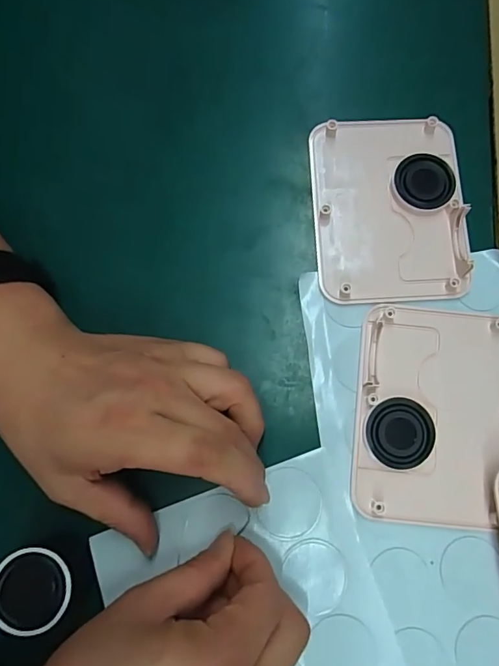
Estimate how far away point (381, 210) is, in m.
0.29
